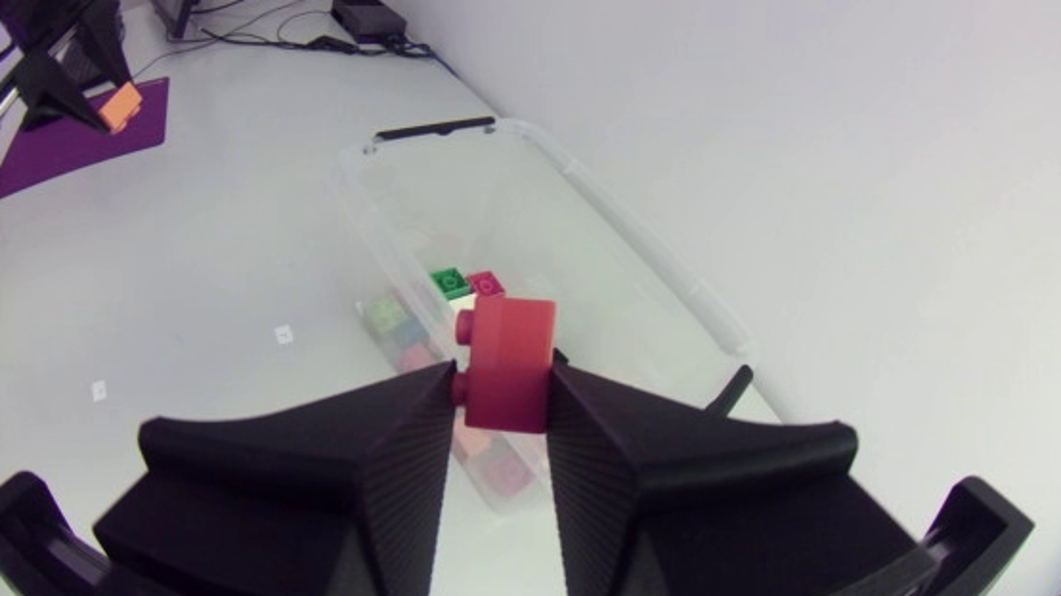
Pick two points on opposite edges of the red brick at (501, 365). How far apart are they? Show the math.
Actual size ≈ 3.1 cm
Edge pixels: (498, 429), (506, 299)
Size in pixels = √((506 − 498)² + (429 − 299)²) = 130 px
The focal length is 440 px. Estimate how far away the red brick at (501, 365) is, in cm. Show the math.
Depth = focal length × actual size ÷ size in pixels = 440 × 3.1 ÷ 130 = 10.5 cm
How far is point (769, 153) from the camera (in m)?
0.425
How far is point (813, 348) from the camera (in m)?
0.424
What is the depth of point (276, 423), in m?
0.052
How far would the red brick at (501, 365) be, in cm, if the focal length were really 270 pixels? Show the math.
Depth = focal length × actual size ÷ size in pixels = 270 × 3.1 ÷ 130 = 6.4 cm
